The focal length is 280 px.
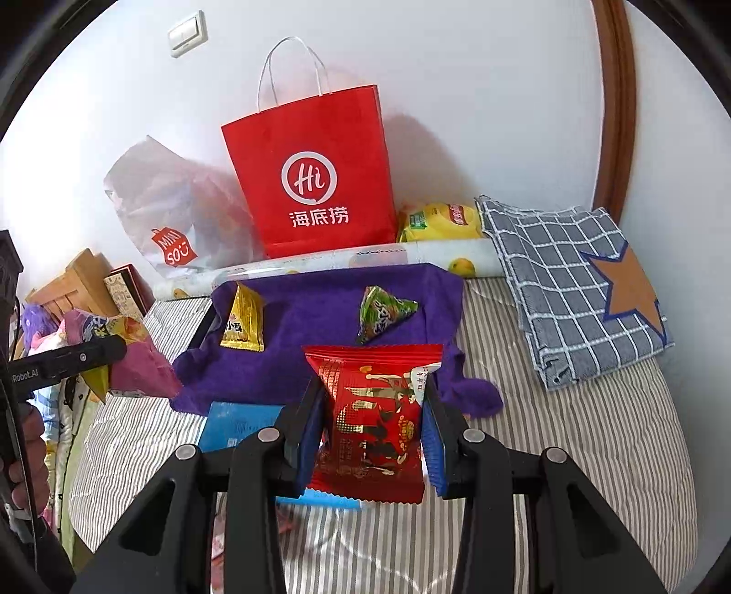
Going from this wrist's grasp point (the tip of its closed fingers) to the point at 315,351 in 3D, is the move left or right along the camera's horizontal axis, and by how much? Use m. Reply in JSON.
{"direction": "left", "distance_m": 0.024}

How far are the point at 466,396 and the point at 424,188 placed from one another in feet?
1.293

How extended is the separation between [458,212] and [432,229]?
70 millimetres

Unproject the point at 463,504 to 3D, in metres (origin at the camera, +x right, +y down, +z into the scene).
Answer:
(0.081, 0.170, 0.195)

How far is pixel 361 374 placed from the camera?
0.104 meters

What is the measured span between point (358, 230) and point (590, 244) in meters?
0.385

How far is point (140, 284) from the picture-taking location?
0.689 meters

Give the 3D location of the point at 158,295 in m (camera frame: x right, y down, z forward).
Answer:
(-0.441, -0.031, 0.461)

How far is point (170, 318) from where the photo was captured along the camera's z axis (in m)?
0.439

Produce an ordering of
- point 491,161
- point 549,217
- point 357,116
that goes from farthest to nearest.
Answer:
point 491,161 → point 549,217 → point 357,116

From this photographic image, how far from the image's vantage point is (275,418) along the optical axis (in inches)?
8.61

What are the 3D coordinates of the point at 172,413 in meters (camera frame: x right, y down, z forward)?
(-0.270, 0.139, 0.293)

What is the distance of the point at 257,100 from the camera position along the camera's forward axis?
0.368m

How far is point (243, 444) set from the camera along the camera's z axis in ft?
0.223

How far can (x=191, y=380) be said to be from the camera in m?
0.307

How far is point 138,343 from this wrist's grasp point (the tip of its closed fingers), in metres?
0.187

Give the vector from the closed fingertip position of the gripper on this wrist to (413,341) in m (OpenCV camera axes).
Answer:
(0.048, -0.001, 0.193)

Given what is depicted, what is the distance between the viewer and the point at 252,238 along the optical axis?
18.81 inches

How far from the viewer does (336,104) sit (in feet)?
0.926

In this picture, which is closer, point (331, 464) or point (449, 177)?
point (331, 464)

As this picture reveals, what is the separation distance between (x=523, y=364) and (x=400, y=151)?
1.309ft

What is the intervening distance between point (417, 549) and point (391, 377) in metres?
0.191

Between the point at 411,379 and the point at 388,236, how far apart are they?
1.154ft

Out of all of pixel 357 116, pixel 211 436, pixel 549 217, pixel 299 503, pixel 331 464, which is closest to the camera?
pixel 331 464

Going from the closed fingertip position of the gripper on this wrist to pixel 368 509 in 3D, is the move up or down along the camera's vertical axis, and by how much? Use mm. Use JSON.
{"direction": "down", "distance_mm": 139}

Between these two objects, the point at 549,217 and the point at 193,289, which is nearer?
the point at 549,217

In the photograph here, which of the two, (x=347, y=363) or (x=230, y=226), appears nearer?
(x=347, y=363)
